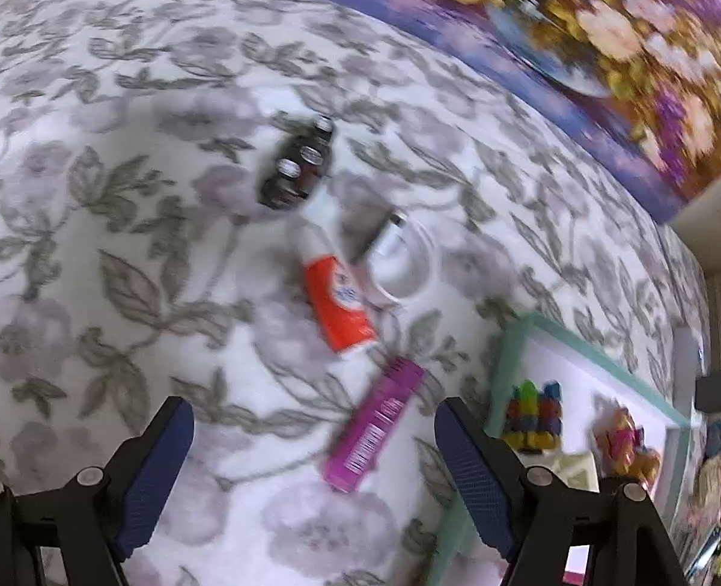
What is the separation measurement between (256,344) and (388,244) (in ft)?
0.29

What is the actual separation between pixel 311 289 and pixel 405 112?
0.545 ft

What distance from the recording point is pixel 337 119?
0.26m

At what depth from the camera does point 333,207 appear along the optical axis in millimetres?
231

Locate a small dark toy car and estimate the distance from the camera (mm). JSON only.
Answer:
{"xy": [299, 165], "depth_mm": 198}

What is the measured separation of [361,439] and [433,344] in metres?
0.07

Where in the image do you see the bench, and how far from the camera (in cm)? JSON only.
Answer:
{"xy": [11, 264], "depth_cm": 15.2}

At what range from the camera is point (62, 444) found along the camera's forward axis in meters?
0.14

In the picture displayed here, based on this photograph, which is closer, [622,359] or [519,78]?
[622,359]

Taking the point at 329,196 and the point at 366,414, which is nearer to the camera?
the point at 366,414

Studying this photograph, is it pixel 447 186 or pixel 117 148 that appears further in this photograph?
pixel 447 186

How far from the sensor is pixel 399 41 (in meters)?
0.33

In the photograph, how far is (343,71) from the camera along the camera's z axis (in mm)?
280

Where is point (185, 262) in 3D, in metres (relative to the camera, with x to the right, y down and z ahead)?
(-0.098, -0.018, 0.191)

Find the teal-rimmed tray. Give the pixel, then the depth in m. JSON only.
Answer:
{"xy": [500, 371], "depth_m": 0.217}

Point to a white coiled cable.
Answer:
[398, 264]

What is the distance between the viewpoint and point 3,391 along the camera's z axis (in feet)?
0.42

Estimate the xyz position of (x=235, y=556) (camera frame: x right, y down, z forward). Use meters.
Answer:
(-0.061, 0.138, 0.149)

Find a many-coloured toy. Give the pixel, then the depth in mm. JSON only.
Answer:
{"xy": [532, 413], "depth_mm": 192}

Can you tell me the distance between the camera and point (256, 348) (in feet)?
0.62

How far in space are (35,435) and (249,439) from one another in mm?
126

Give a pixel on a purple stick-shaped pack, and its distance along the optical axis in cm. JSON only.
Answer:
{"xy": [374, 425], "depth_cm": 18.4}

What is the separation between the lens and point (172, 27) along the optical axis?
0.823ft
